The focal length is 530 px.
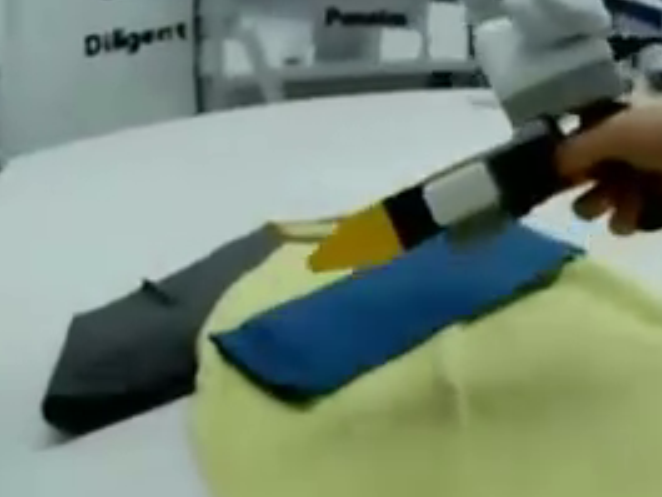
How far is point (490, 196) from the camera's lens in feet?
0.856

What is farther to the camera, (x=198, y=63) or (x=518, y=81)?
(x=198, y=63)

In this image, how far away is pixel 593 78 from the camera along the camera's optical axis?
9.00 inches

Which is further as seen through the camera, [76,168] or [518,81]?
[76,168]

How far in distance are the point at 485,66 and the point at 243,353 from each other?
21.7 cm

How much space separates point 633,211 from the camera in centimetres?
24.4

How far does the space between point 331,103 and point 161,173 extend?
533 millimetres

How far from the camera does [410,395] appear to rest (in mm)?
292

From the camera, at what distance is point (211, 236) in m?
0.514

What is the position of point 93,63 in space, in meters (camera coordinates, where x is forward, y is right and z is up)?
(2.366, -1.217, 0.932)

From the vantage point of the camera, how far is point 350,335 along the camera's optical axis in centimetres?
34.0

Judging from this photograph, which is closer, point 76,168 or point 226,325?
point 226,325

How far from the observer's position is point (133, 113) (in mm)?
2545

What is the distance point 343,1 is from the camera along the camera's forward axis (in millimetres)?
2791

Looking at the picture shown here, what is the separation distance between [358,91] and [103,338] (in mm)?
2724

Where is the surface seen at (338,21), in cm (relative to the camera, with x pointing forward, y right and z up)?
(282.6, -0.6, 128.5)

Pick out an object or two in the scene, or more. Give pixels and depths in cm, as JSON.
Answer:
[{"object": "yellow garment", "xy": [483, 465], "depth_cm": 23.9}]

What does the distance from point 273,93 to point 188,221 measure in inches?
47.99
